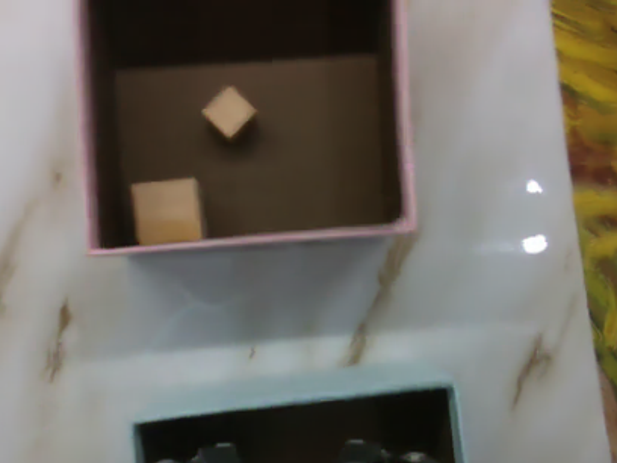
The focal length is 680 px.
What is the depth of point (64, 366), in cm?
36.4
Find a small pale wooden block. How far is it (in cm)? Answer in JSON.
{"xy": [167, 201], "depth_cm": 33.4}
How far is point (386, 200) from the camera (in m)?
0.358
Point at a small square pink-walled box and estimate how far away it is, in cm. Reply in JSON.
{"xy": [307, 180], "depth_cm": 36.5}
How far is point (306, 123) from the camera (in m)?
0.365
